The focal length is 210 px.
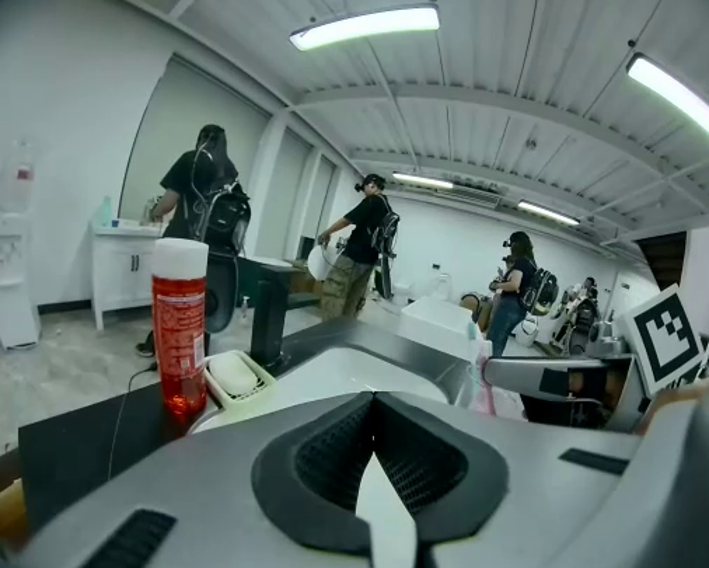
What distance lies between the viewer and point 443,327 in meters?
1.66

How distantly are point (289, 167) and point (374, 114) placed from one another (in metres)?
1.57

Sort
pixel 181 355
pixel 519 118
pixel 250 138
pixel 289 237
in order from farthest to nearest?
pixel 289 237 > pixel 250 138 > pixel 519 118 > pixel 181 355

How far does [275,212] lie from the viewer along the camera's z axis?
3258 millimetres

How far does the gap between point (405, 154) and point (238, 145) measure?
274.1 centimetres

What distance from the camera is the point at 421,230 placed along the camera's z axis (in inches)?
181.99

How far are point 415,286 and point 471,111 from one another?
3608 mm

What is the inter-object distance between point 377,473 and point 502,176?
13.260 ft

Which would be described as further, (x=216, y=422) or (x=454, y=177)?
(x=454, y=177)

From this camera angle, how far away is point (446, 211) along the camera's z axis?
4.35 meters

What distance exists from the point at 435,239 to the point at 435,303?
8.052 ft

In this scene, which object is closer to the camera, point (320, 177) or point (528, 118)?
point (528, 118)

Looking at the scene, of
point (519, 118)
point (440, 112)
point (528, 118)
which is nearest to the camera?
point (528, 118)

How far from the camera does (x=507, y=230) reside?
3.82 m

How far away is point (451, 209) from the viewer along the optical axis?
4294mm

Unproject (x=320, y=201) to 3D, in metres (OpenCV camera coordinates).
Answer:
(-0.711, -1.681, 4.154)

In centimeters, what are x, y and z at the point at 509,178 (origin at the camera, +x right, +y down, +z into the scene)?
(248.5, -174.4, 273.1)

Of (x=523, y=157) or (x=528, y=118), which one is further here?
(x=523, y=157)

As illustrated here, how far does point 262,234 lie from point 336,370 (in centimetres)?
318.6

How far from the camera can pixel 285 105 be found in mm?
2491

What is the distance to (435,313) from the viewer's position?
81.26 inches

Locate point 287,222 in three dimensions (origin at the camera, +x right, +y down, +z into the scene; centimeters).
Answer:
(-117.0, -107.6, 358.3)

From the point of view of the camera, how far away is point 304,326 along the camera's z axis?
2380 mm
